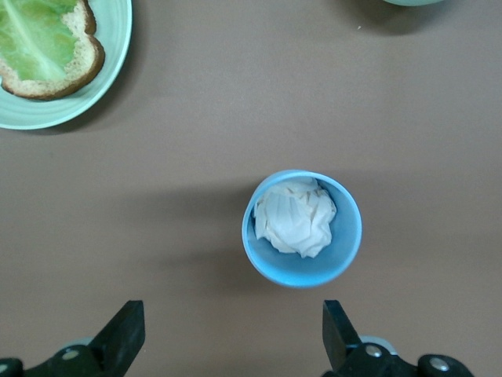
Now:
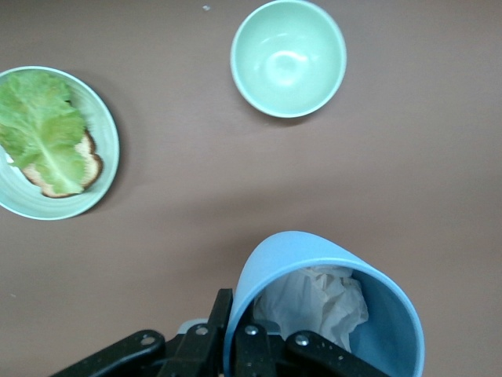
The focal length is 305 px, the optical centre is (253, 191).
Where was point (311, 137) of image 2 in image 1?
[422, 56]
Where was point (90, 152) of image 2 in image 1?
[86, 30]
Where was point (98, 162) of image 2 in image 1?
[96, 48]
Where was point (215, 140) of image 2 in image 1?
[278, 43]
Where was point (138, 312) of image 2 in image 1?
[130, 288]
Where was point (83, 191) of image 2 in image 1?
[69, 95]
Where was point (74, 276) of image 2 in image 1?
[43, 224]
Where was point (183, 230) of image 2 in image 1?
[212, 174]
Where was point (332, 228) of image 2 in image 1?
[427, 199]
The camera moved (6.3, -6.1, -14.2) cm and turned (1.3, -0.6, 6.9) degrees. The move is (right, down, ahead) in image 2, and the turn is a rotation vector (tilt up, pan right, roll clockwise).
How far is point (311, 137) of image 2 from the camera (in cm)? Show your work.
Same point in image 1: (422, 56)
Lens distortion: small
With the camera's turn undone = (422, 56) rotated by (-1.3, 0.6, -6.9) degrees = (407, 44)
Shift in x = 407 - 311 = 96 px
Pixels from centre = 407 - 253 = 154 px
Depth = (focal length * move right - pixels from centre * move ahead) / shift = (305 * 6.3 - 154 * (-14.2)) / 96 = (1921.5 - (-2186.8)) / 96 = 4108.3 / 96 = 42.8 cm
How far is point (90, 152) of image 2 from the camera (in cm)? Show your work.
Same point in image 1: (86, 30)
Lens distortion: small
With the camera's turn undone = (86, 30) rotated by (-1.3, 0.6, -6.9) degrees = (75, 60)
Shift in y = 60 - 152 = -92 px
Pixels from centre = 60 - 191 = -131 px
Depth = (focal length * move down - pixels from centre * move ahead) / shift = (305 * (-6.1) - (-131) * (-14.2)) / (-92) = (-1860.5 - 1860.2) / (-92) = -3720.7 / (-92) = 40.4 cm
